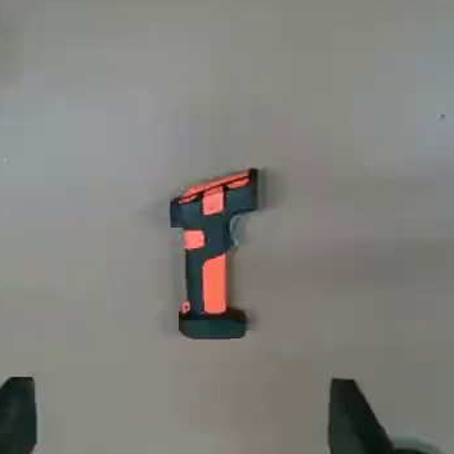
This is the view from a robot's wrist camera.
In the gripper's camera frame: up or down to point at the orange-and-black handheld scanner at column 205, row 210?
up
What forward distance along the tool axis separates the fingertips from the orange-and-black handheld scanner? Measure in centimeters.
39.2 centimeters
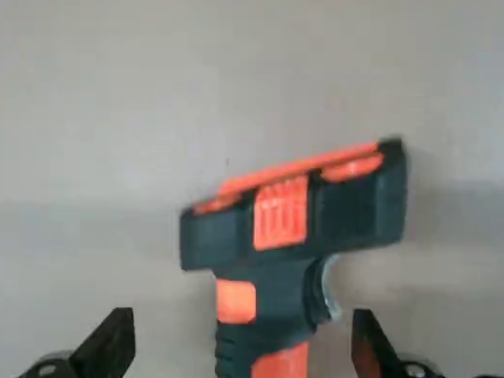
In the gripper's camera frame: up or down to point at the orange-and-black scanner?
up
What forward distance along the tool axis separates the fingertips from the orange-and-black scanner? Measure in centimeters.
0.9 centimeters
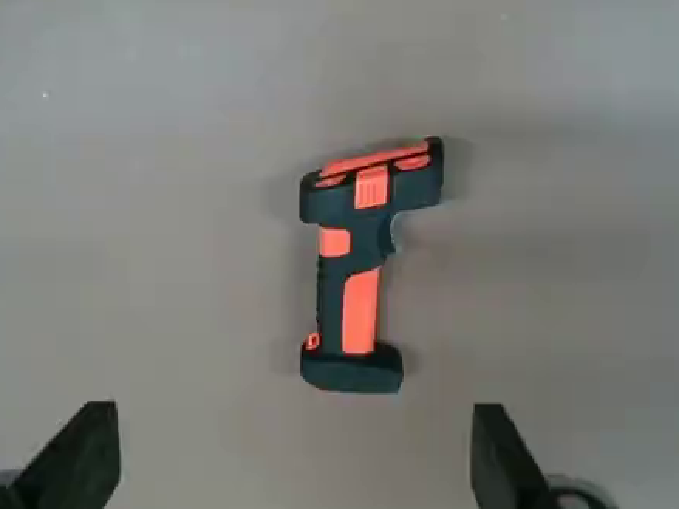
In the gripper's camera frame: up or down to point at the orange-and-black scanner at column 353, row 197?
up
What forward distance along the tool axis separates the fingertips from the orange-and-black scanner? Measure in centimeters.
26.1 centimeters
